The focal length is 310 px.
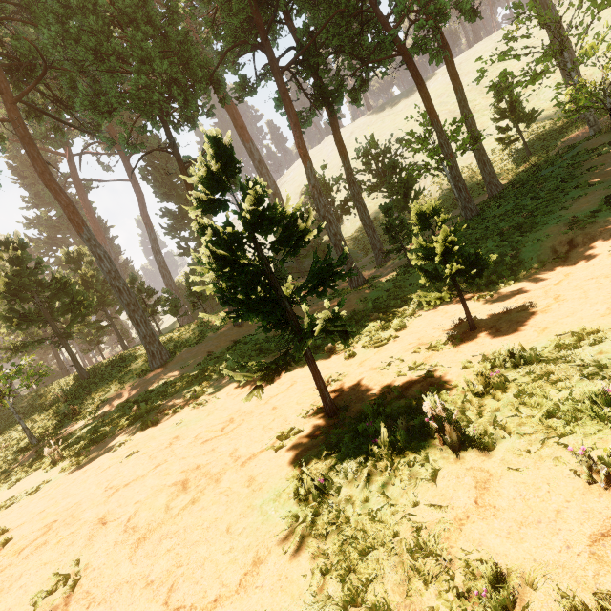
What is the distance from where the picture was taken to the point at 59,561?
509cm

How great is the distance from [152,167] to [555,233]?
4188cm

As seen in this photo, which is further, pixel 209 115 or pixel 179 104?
pixel 209 115

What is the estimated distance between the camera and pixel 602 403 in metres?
3.77

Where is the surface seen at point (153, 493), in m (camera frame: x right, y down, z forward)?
(-3.03, 3.73, 6.07)

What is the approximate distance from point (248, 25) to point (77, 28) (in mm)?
8494

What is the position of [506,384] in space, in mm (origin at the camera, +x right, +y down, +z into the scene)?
(3330, 1305, 5062)

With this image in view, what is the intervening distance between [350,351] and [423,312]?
3.32m

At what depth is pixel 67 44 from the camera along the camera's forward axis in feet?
50.3

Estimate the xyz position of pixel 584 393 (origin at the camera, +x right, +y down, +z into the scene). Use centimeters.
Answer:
(368, 116, 402)

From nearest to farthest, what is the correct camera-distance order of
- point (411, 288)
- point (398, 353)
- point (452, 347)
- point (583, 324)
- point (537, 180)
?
point (583, 324) < point (452, 347) < point (398, 353) < point (411, 288) < point (537, 180)

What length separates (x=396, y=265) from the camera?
1816 cm

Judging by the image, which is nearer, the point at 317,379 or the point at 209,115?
the point at 317,379

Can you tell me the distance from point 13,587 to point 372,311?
13106 mm

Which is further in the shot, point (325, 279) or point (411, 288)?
point (411, 288)

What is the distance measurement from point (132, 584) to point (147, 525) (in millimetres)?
1019

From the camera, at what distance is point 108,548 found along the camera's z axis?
5.05m

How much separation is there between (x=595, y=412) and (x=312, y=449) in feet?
14.0

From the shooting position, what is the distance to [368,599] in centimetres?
304

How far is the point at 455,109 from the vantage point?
148ft

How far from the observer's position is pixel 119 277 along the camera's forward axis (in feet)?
59.6

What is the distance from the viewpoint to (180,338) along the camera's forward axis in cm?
2181

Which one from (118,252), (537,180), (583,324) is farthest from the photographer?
(118,252)
